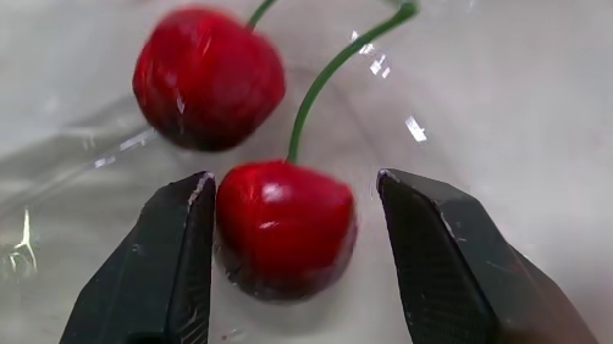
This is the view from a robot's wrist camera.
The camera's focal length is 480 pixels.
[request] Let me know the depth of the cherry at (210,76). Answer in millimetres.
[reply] About 94 millimetres
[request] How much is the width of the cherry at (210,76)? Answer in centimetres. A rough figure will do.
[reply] About 3 centimetres
